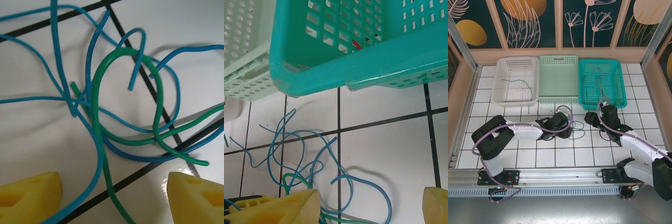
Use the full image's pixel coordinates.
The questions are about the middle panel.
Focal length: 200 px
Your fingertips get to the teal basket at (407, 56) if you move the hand 0.013 metres right, 0.062 metres up and 0.008 metres forward.
